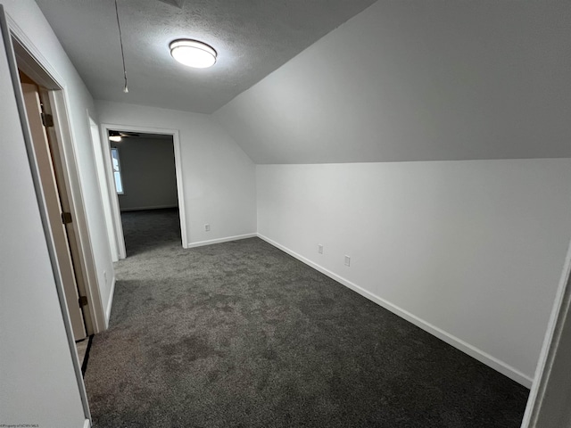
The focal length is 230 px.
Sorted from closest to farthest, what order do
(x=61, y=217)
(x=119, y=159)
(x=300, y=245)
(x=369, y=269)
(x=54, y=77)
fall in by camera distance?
(x=54, y=77) → (x=61, y=217) → (x=369, y=269) → (x=300, y=245) → (x=119, y=159)

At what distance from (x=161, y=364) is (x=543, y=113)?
2.81 metres

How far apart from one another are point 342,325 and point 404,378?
0.62m

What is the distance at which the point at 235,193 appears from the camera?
174 inches

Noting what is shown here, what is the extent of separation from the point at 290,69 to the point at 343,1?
0.85m

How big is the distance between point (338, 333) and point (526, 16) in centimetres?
221

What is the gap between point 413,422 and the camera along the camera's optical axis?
1.33m

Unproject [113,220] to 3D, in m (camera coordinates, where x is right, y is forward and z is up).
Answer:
(-2.59, 3.49, -0.10)

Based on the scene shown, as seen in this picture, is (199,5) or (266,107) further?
(266,107)

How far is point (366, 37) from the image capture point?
1382mm

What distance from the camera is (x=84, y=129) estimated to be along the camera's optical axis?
222 cm

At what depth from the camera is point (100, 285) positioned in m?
2.05

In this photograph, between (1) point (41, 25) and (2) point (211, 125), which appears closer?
(1) point (41, 25)

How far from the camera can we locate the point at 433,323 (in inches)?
79.9

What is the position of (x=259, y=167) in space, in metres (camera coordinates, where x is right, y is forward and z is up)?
(-0.51, 4.46, 0.90)

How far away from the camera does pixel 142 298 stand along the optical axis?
2.54 m

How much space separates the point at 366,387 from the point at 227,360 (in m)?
0.99

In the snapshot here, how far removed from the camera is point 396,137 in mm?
1917

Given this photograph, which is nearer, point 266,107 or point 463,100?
point 463,100

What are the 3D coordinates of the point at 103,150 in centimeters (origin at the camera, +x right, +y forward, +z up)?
(-257, 326, 90)

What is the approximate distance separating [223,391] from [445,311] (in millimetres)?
1822

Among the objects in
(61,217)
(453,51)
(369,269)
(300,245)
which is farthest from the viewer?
(300,245)

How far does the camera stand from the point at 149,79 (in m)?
2.37
